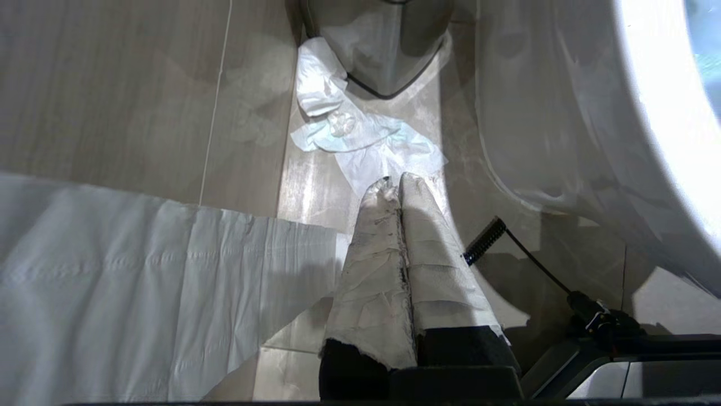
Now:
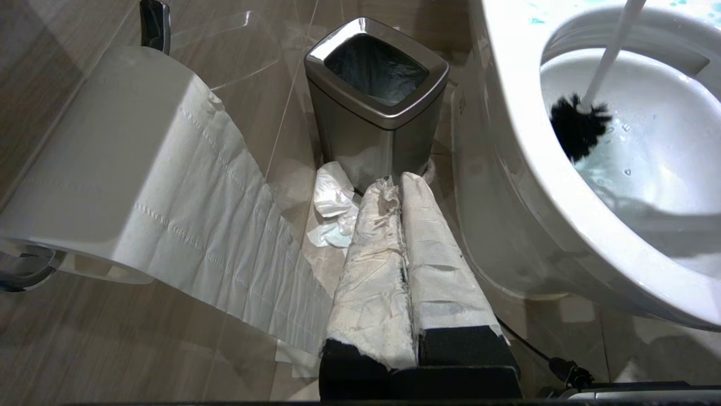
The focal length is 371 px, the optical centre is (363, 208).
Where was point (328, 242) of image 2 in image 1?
[316, 146]
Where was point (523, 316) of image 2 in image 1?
[539, 231]
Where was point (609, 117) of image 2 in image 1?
out of view
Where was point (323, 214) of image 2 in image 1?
[309, 112]
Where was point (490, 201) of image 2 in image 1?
[525, 99]
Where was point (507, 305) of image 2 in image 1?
[524, 220]
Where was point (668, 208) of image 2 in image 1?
out of view
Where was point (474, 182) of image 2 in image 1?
[505, 68]
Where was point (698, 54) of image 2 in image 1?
out of view
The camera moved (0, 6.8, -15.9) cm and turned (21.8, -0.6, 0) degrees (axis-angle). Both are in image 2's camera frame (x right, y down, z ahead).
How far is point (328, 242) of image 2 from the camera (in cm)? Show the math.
Match in image 1: (316, 146)
Lens distortion: small
Without the rotation = (316, 146) rotated by (-21.8, 0.6, 0) degrees = (320, 289)
Shift in y = 289 - 242 = 47 px
Pixels from centre = 289 - 208 = 81 px
Depth = (focal length * move down - pixels from centre * move ahead) / shift = (371 * 6.8 - 81 * (-15.9)) / 47 = (2522.8 - (-1287.9)) / 47 = 3810.7 / 47 = 81.1 cm
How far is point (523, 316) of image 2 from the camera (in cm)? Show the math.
Match in image 1: (539, 231)
Lens distortion: small
Without the rotation = (539, 231) rotated by (-21.8, 0.6, 0) degrees = (563, 384)
Shift in y = 384 - 316 = 68 px
Pixels from centre = 384 - 208 = 176 px
Depth = (focal length * move down - pixels from centre * move ahead) / shift = (371 * 6.8 - 176 * (-15.9)) / 68 = (2522.8 - (-2798.4)) / 68 = 5321.2 / 68 = 78.3 cm
